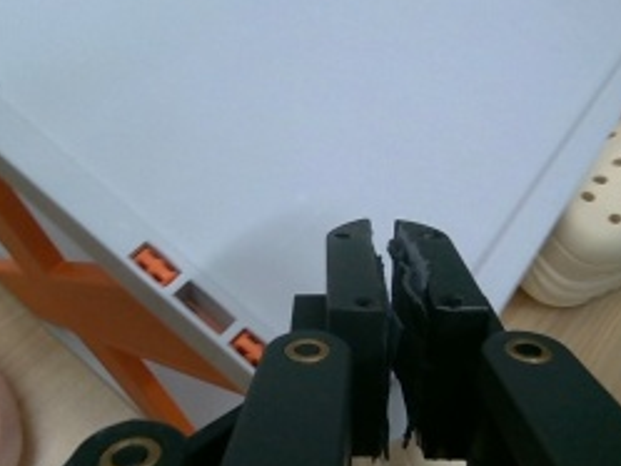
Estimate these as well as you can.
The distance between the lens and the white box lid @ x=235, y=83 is 5.5in.
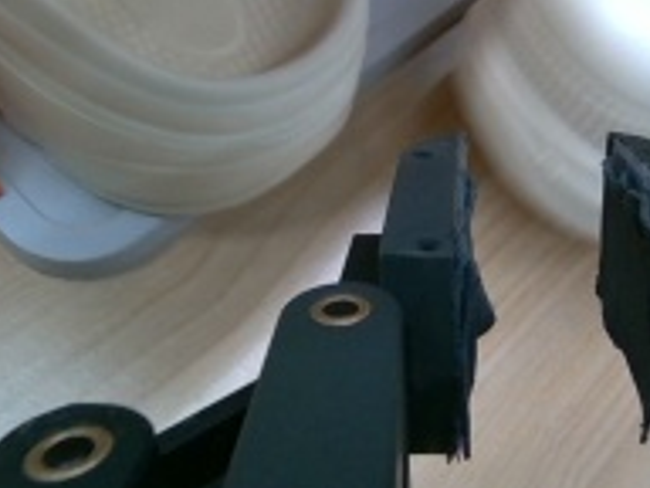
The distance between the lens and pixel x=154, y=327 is 8.0in.
